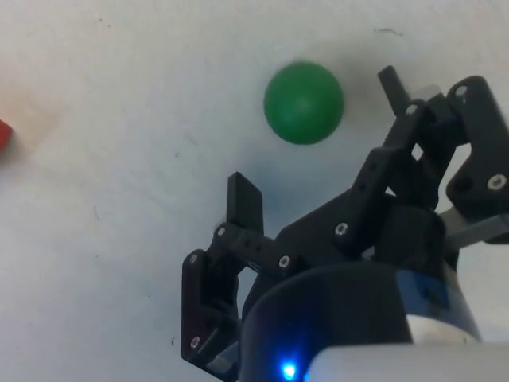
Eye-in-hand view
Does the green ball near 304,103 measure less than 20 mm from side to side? nope
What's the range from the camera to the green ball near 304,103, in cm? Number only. 24.9
